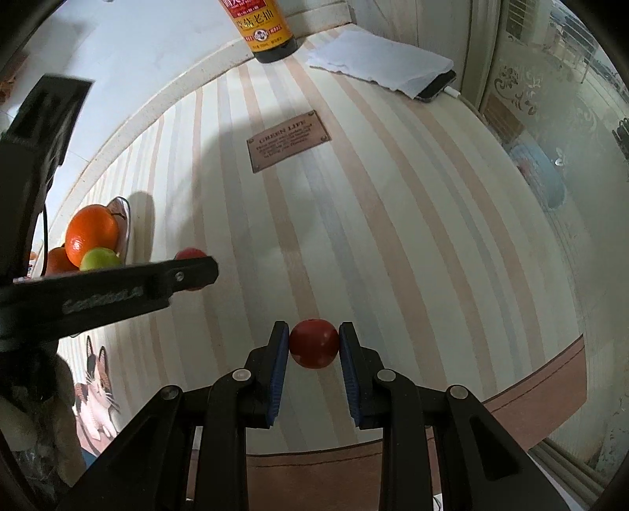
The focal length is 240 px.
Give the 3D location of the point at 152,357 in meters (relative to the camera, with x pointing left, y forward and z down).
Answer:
(0.160, 0.193, 0.091)

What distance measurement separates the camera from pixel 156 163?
0.846 ft

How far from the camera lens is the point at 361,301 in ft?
0.500

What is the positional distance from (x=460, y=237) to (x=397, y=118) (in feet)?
0.380

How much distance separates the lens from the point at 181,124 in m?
0.263

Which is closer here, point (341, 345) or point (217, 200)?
point (341, 345)

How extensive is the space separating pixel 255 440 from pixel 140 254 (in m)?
0.226

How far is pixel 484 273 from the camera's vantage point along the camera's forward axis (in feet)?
0.435

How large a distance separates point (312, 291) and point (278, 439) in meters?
0.115

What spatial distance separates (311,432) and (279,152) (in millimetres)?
224

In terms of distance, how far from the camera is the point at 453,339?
131 millimetres

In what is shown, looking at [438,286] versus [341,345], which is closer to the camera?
[341,345]

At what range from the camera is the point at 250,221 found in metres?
0.188

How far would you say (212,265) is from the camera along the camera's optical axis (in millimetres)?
151

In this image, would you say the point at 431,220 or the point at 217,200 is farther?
the point at 217,200

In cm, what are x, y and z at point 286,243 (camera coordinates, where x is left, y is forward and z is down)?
(1.9, 17.5, -1.7)

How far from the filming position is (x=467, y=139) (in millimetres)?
152

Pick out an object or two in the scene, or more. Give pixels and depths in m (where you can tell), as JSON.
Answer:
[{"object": "phone", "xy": [434, 86], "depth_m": 0.159}, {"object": "smaller red fruit", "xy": [314, 343], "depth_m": 0.113}, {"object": "dark sauce bottle", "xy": [263, 28]}]
